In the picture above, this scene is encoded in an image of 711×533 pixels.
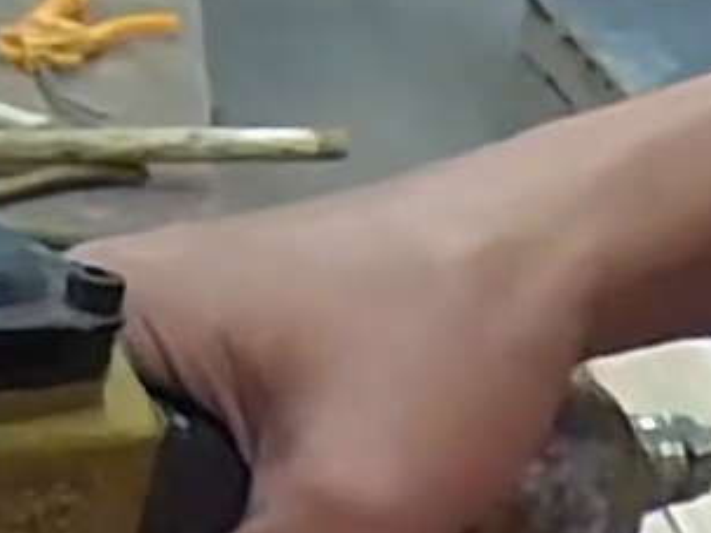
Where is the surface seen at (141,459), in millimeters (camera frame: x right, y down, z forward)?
(-30, 27, 222)

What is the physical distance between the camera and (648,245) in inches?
10.97

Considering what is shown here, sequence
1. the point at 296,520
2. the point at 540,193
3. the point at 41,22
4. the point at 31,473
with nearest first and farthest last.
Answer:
the point at 31,473, the point at 296,520, the point at 540,193, the point at 41,22

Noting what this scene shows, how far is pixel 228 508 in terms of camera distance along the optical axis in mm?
258

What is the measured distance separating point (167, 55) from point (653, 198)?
2.535 feet

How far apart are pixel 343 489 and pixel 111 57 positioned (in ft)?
2.566

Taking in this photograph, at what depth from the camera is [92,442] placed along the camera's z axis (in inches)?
8.46

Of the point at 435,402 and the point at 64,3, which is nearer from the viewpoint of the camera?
the point at 435,402

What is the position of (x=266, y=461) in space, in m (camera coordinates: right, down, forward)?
(-0.014, 0.031, 0.259)

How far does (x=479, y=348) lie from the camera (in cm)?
25.8

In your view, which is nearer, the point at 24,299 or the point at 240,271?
the point at 24,299

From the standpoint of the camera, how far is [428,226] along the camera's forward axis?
0.268m

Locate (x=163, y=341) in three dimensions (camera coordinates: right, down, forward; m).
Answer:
(-0.031, 0.012, 0.260)

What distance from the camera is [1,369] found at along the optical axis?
205mm

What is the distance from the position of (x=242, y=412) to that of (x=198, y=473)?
0.040 feet

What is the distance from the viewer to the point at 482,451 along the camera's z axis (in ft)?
0.846

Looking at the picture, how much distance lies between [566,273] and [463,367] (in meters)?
0.026

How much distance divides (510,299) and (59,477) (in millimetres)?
84

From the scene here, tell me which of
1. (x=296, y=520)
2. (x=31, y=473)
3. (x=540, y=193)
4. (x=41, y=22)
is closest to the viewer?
(x=31, y=473)

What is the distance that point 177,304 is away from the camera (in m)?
0.261

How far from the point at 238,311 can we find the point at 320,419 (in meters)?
0.023

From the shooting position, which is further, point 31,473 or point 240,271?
point 240,271

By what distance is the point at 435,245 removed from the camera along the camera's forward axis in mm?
264
